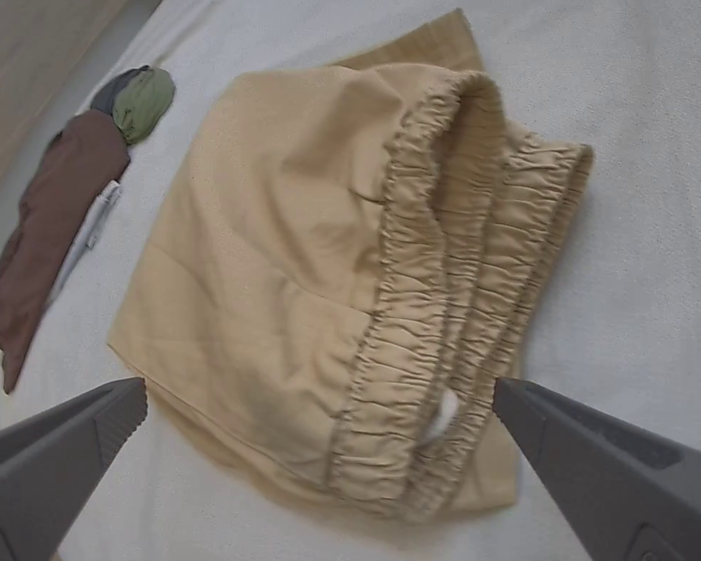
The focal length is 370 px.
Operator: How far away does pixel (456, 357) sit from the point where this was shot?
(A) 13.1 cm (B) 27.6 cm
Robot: A
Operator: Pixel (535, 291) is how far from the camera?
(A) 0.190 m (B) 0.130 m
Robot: B
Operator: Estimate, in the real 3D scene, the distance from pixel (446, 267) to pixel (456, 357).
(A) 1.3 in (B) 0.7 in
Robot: A
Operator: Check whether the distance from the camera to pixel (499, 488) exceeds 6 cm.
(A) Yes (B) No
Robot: A
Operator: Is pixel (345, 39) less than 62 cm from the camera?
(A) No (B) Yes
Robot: B
